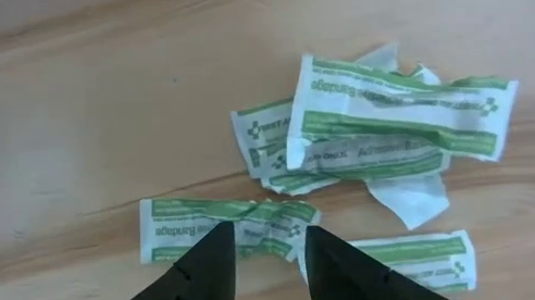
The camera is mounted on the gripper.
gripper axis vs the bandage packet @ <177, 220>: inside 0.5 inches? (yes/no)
No
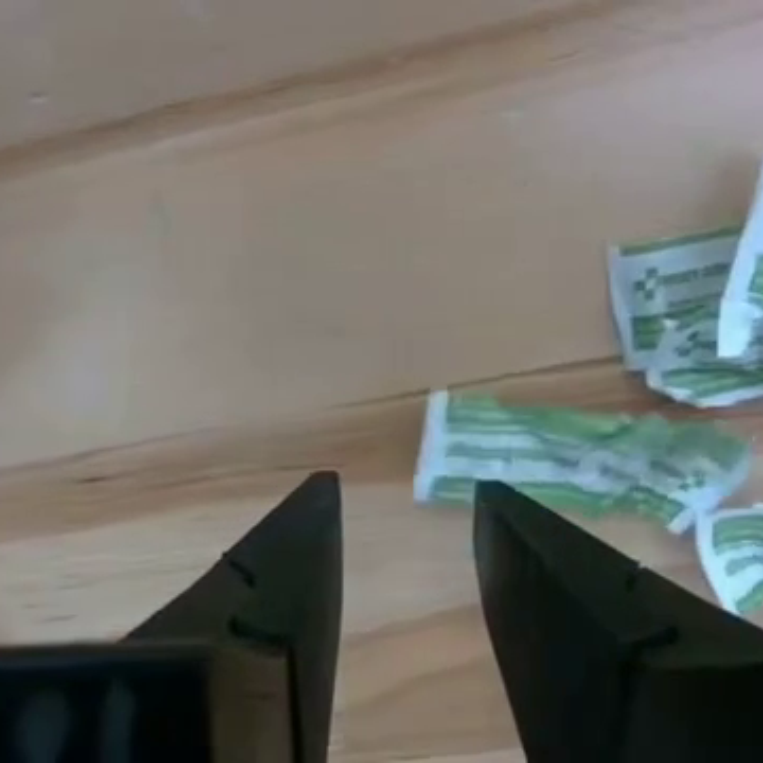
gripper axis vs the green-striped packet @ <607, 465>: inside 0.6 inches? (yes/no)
No
